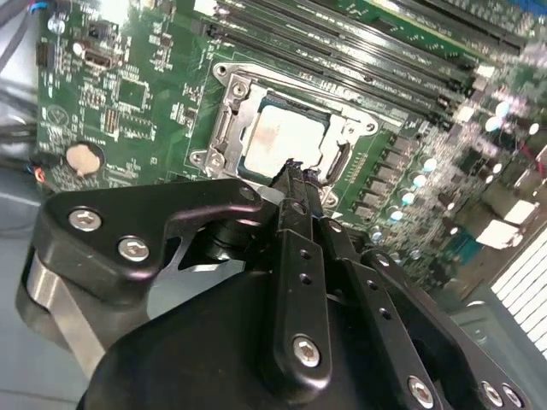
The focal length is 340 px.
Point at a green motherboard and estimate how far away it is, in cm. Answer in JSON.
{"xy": [399, 97], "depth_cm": 19.6}
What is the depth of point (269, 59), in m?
0.185
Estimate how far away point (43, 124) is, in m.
0.202
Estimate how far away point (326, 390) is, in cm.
6.4
